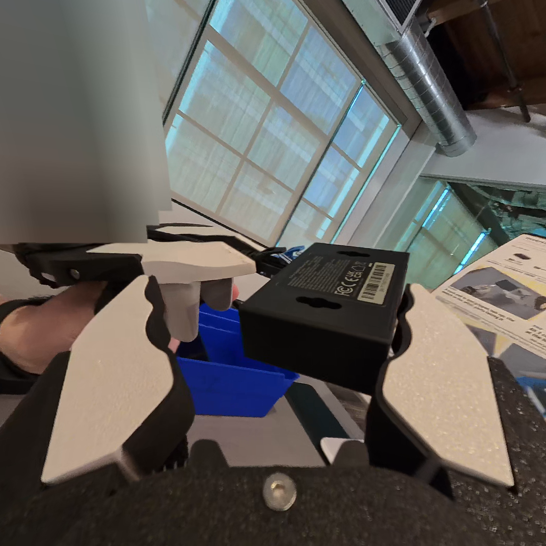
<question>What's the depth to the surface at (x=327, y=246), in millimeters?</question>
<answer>About 155 millimeters.</answer>
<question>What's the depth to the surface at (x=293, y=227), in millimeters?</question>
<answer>About 3465 millimeters.</answer>
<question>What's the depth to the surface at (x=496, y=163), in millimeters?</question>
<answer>About 2734 millimeters.</answer>
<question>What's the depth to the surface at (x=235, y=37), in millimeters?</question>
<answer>About 2579 millimeters.</answer>
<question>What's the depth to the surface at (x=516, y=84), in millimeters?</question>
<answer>About 2384 millimeters.</answer>
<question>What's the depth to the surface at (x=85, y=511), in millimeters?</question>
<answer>About 47 millimeters.</answer>
